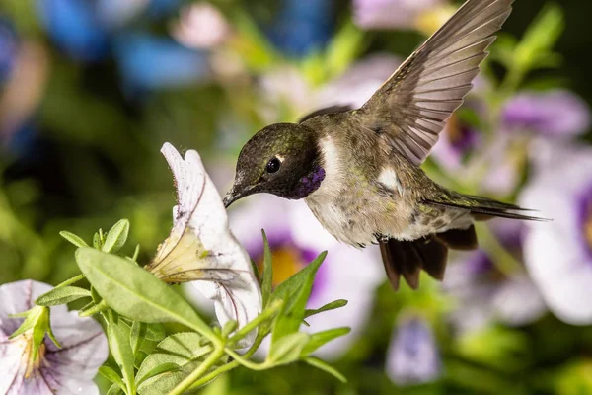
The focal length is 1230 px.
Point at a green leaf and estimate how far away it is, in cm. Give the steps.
Location: (136, 290)
Edge pixels: (76, 257), (215, 335)
Size in pixels = sqrt((215 - 76)^2 + (335 - 257)^2) = 159 px
Real size: about 3.2 cm
Distance = focal length * real size / size in pixels = 1230 * 3.2 / 159 = 24.8 cm
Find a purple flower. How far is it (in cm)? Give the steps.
Location: (205, 246)
Edge pixels: (166, 143), (245, 345)
Size in pixels = sqrt((245 - 166)^2 + (345 - 143)^2) = 217 px
Real size: about 4.6 cm
Distance = focal length * real size / size in pixels = 1230 * 4.6 / 217 = 26.1 cm
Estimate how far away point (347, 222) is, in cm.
29.2
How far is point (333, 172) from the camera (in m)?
0.290
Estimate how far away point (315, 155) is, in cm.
28.5
